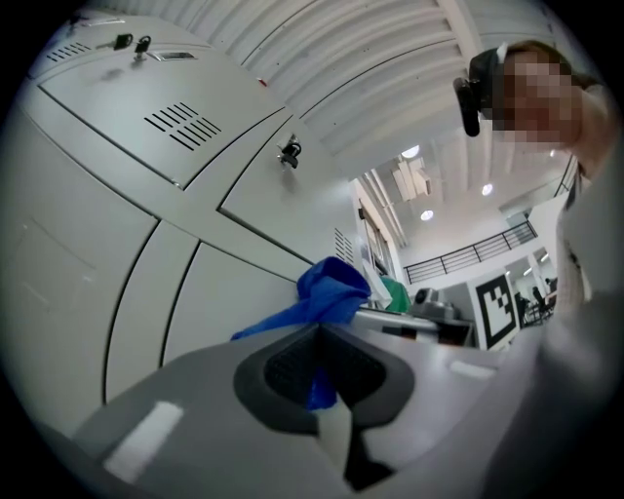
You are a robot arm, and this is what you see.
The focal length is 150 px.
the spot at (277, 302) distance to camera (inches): 5
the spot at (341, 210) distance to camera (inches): 13
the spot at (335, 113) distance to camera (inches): 41
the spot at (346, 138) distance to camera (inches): 48
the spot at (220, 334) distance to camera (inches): 3
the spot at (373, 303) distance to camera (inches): 34
